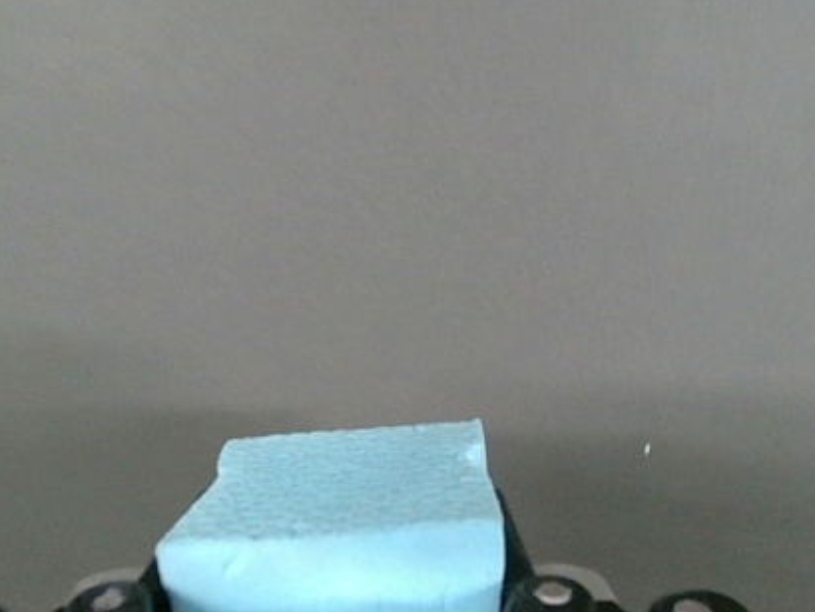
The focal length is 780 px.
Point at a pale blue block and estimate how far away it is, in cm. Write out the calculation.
Pixel: (331, 575)
Endpoints: (172, 600), (500, 576)
Size in the image = √((500 − 172)² + (600 − 576)²) = 329 px
Actual size ≈ 5.1 cm
Distance from the camera = focal length × actual size ÷ size in the image = 780 × 5.1 ÷ 329 = 12.1 cm
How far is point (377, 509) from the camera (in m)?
0.125
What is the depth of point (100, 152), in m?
0.288
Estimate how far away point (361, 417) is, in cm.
29.8
